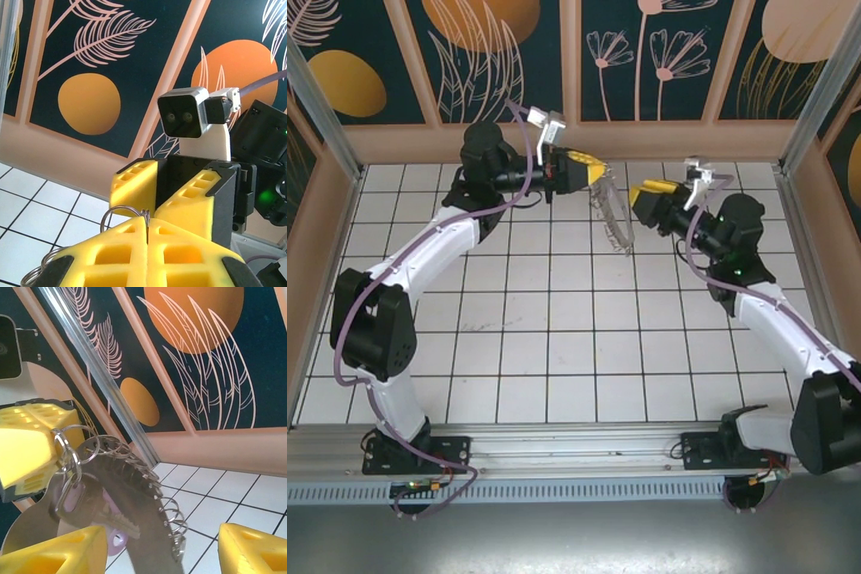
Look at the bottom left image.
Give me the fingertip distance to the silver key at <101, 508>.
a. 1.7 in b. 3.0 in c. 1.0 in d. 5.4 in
a
